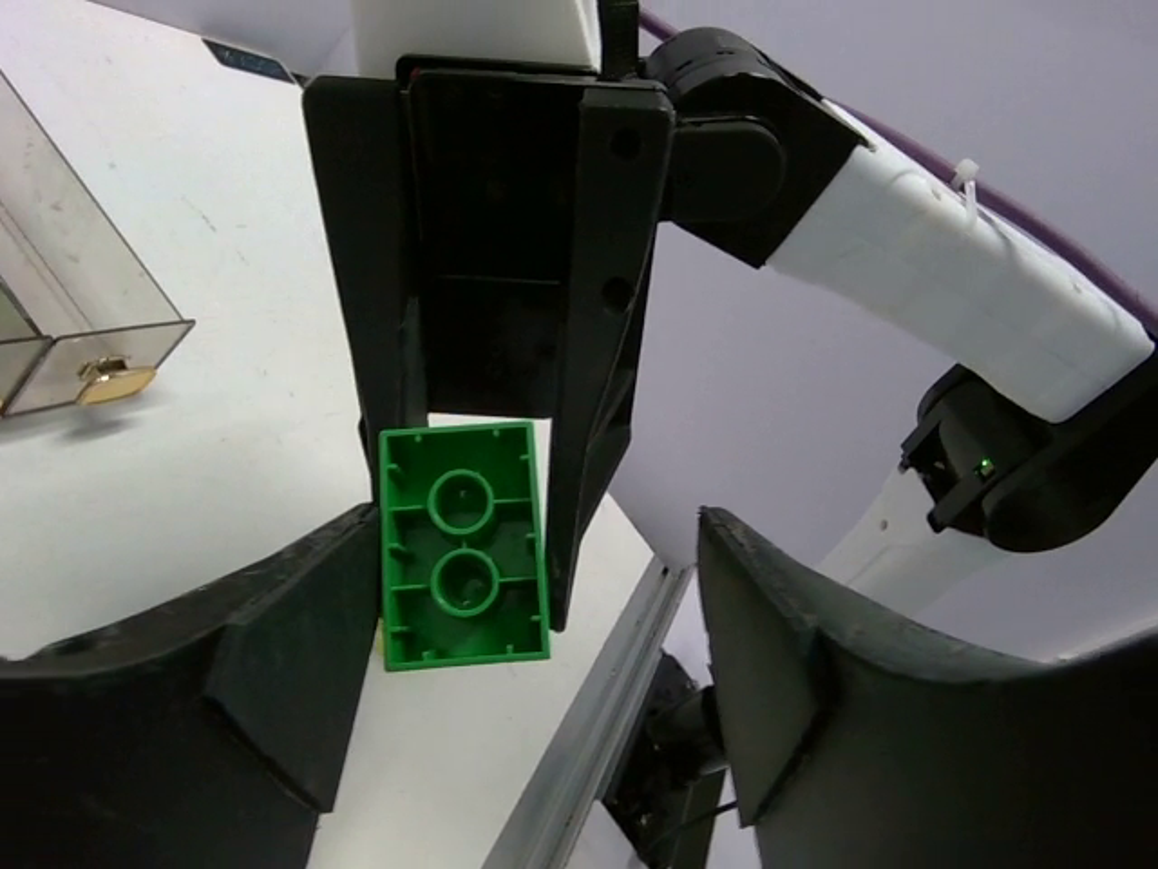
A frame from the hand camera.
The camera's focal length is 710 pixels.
(1) I'm curious how long the bright green lego is.
Solution: 47 mm, roughly.
(2) Before the grasp: does the bright green lego fit within a 56 mm grip aperture? Answer yes or no.
Solution: Yes.
